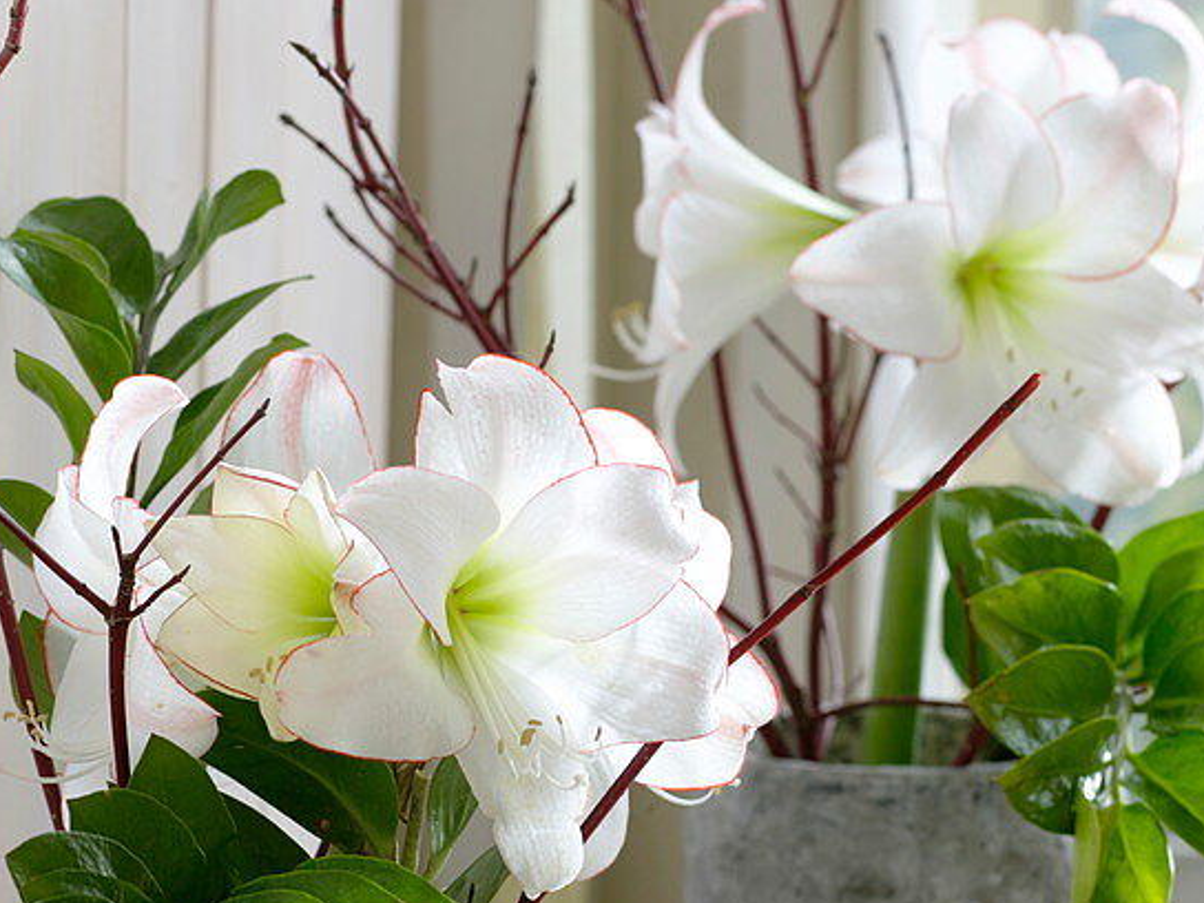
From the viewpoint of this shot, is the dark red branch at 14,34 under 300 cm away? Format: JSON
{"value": true}
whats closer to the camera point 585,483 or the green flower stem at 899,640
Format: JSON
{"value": "point 585,483"}
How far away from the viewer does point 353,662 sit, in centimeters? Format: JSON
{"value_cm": 134.6}
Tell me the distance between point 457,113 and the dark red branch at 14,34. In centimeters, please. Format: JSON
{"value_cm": 75.1}
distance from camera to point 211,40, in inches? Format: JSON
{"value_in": 70.2}
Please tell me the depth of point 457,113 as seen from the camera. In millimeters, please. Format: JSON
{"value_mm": 2164}
